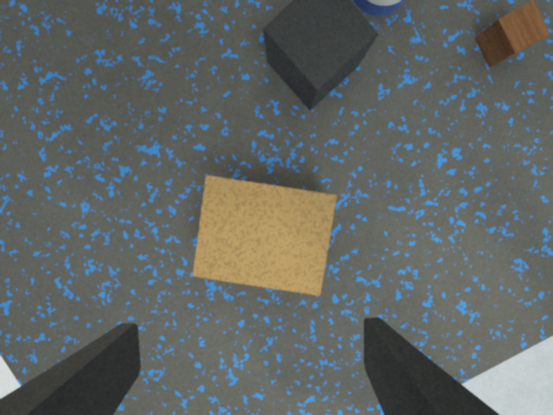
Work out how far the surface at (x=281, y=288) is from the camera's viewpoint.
about 21.7 cm

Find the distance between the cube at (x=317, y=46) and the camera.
about 20.9 cm

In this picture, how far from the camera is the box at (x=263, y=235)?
about 21.5 cm

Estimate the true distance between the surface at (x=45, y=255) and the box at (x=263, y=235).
about 22.4 cm

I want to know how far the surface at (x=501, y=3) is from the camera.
about 25.9 cm

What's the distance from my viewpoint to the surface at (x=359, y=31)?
about 20.8 cm

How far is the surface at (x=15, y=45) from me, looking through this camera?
about 27.0 cm

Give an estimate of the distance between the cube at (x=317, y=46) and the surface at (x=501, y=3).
about 18.7 cm

